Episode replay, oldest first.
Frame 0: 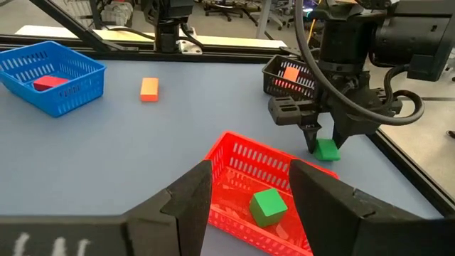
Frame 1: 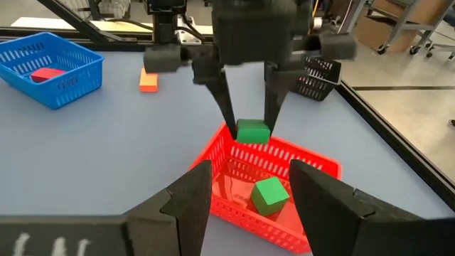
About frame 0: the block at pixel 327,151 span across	3.7 cm
